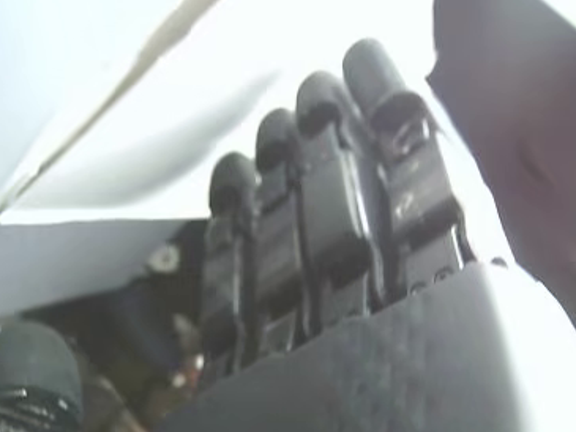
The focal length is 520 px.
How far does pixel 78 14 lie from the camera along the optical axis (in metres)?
0.123

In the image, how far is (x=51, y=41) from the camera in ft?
0.408

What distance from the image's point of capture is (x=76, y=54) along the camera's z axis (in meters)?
0.123

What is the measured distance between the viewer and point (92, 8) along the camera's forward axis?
0.122 meters
